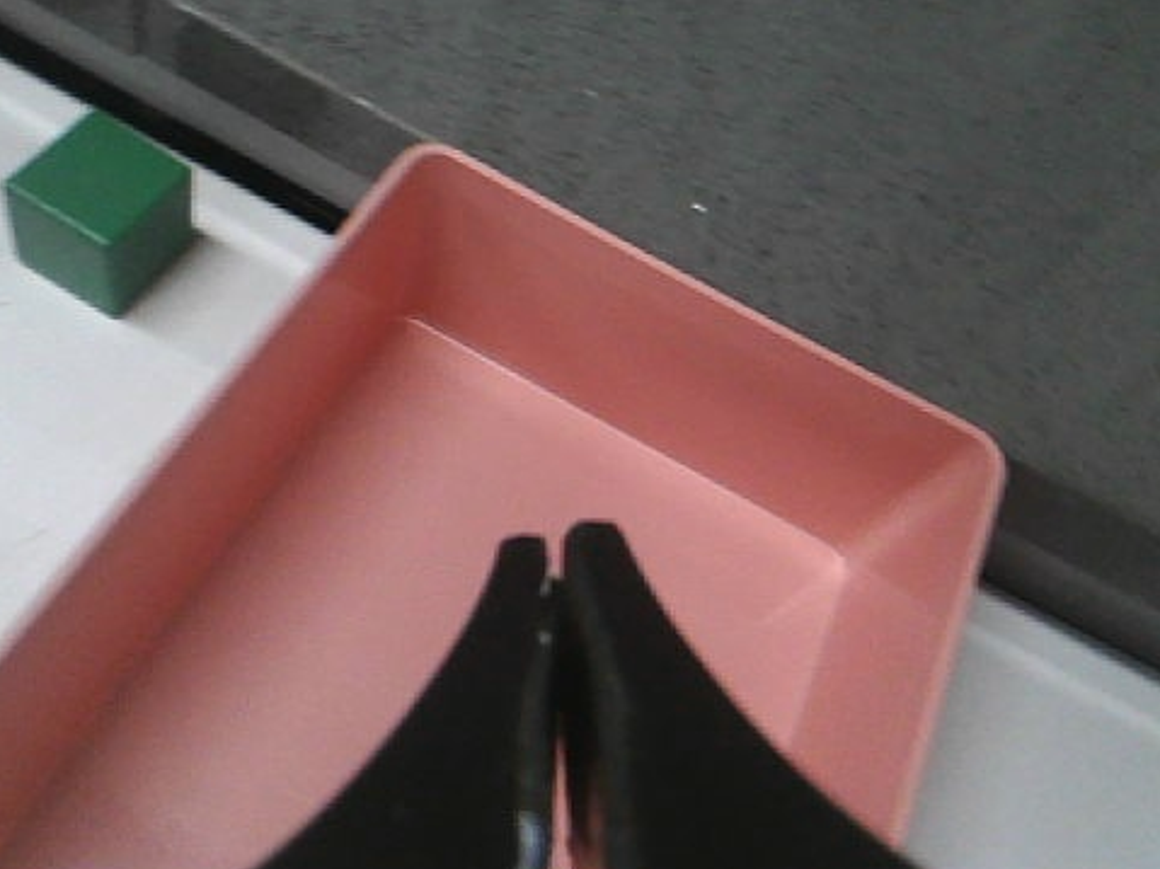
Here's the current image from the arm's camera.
With the gripper camera view in mind, would the green cube seen at (100, 204) be wider than 4.2 cm?

Yep.

left or right: which way should the green cube seen at (100, 204) move to be centred horizontally in the shot?

right

